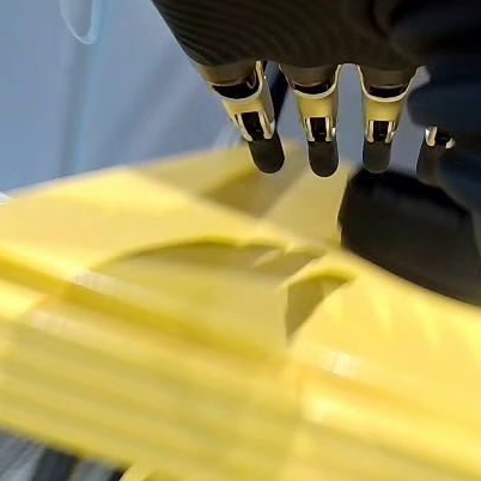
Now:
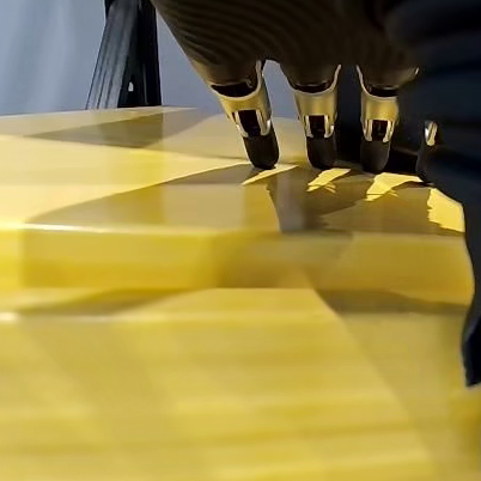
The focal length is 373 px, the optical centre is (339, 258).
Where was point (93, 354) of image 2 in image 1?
[232, 371]
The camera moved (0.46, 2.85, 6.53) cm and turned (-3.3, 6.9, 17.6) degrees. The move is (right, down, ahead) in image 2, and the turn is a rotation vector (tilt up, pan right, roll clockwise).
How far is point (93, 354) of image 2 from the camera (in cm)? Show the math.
Same point in image 1: (232, 371)
Lens distortion: small
With the camera's turn undone = (232, 371) rotated by (3.3, -6.9, -17.6) degrees = (222, 386)
Parallax in x = 222 - 93 = 129 px
Pixels from centre = 222 - 339 = -117 px
Depth = (focal length × move right - pixels from centre × move ahead) / parallax = (373 × 0.46 - (-117) × 6.53) / 129 = (171.58 - (-764.01)) / 129 = 935.59 / 129 = 7.3 cm
